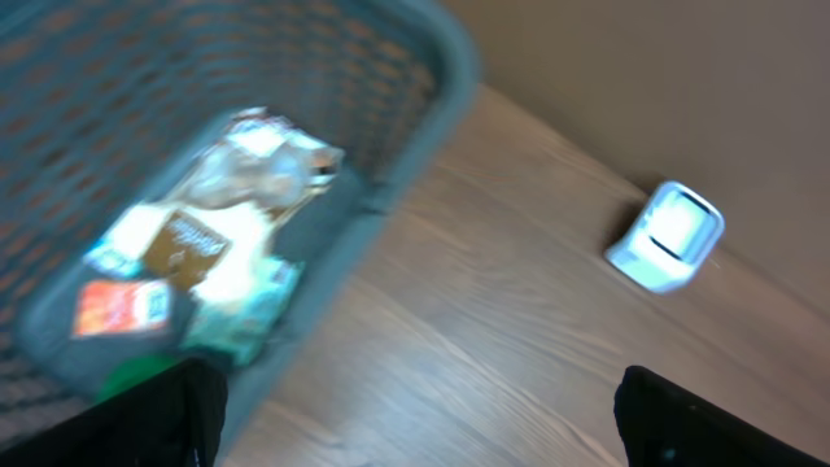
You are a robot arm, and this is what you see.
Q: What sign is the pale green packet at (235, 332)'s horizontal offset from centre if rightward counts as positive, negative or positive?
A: negative
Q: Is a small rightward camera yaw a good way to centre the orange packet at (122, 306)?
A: no
